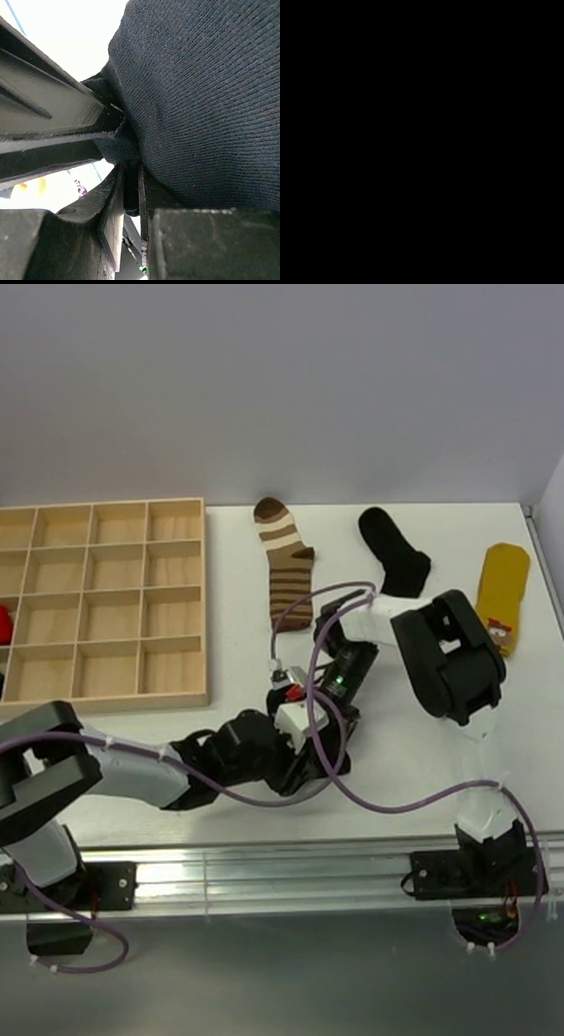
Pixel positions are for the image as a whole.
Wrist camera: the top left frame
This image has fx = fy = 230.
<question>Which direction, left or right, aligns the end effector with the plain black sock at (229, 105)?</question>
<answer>right</answer>
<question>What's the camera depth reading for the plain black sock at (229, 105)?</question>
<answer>6.6 centimeters</answer>
